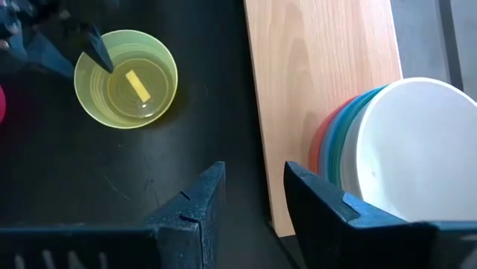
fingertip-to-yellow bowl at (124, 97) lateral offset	Left: 16.4 centimeters
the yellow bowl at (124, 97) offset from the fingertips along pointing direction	22.9 centimeters
